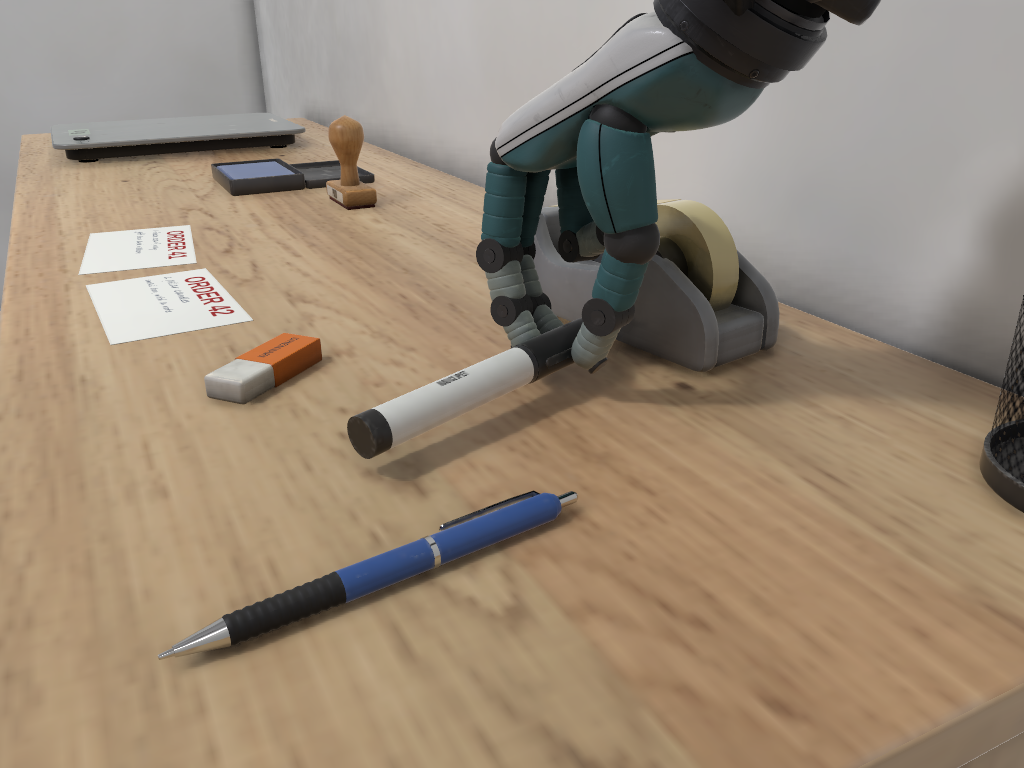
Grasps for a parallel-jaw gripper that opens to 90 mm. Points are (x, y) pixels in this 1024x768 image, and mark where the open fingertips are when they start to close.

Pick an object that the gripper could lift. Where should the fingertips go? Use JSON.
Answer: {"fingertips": [[375, 552], [422, 600]]}

